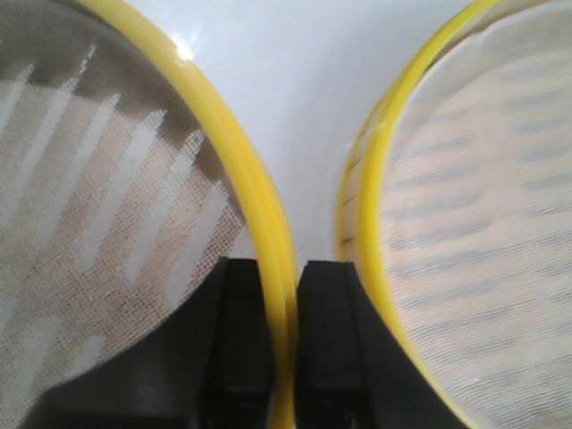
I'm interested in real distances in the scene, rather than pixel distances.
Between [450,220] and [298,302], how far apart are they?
0.14 meters

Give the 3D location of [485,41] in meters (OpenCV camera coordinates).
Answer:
(0.097, -0.075, 0.215)

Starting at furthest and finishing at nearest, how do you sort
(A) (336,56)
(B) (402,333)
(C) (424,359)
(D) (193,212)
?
(A) (336,56)
(C) (424,359)
(B) (402,333)
(D) (193,212)

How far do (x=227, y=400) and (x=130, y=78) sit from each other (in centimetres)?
11.1

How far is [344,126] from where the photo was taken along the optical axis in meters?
0.25

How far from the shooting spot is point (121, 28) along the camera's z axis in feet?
0.36

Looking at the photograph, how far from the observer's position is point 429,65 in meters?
0.20

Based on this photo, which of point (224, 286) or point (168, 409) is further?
point (224, 286)

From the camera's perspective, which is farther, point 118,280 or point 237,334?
point 118,280

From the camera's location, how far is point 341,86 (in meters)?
0.26

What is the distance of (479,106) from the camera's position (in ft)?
0.73

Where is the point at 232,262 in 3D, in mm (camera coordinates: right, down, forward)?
(-14, 17, 111)

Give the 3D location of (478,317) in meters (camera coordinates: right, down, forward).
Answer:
(0.091, 0.058, 0.208)

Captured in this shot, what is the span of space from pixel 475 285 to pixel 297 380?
159mm

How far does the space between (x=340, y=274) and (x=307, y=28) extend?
19.1 centimetres

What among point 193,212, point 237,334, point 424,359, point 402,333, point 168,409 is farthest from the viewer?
point 424,359

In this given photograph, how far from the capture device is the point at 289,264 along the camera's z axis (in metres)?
0.10

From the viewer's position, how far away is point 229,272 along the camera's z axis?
0.348 ft

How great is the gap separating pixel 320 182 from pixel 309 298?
0.507 ft

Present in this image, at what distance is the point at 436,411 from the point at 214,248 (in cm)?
8.9

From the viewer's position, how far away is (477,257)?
0.21 m

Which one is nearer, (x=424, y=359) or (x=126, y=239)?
(x=126, y=239)

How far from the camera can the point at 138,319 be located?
144mm
